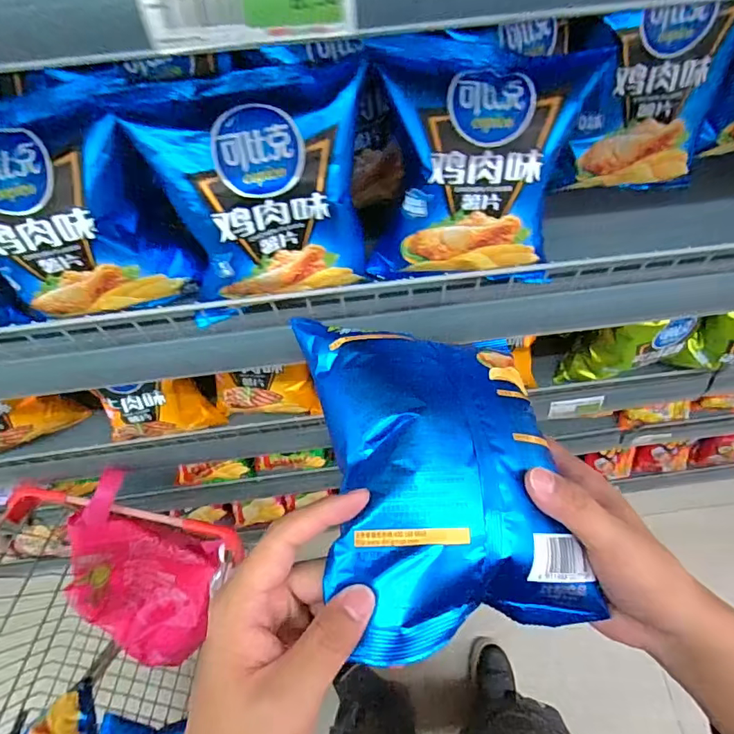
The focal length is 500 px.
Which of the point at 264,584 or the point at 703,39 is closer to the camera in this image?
the point at 264,584

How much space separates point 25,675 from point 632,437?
1.227m

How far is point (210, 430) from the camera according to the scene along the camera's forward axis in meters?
0.705

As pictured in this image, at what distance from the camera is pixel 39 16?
235 millimetres

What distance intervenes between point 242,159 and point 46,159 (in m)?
0.124

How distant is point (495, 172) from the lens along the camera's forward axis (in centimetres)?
34.9

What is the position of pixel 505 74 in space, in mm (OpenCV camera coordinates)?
(93, -196, 333)

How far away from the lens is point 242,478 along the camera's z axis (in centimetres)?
98.1

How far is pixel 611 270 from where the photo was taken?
0.445 m

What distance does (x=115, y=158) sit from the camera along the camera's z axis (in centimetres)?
33.3

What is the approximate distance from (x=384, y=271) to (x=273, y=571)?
28.8 centimetres

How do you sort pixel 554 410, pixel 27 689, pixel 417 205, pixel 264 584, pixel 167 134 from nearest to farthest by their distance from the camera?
pixel 264 584 → pixel 167 134 → pixel 417 205 → pixel 554 410 → pixel 27 689

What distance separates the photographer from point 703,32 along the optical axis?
38.6 cm

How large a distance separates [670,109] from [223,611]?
50.1 centimetres

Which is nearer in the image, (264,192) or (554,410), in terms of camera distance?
(264,192)

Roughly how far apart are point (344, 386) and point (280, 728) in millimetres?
157

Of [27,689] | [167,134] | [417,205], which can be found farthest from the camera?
[27,689]

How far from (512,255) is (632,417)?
2.533 feet

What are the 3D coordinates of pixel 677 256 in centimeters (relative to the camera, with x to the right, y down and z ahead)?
(27.6, -9.8, 44.1)

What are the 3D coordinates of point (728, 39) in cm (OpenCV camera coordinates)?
(28.8, -26.1, 39.6)

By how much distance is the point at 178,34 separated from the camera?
20.0 cm

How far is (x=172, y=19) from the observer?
195 millimetres
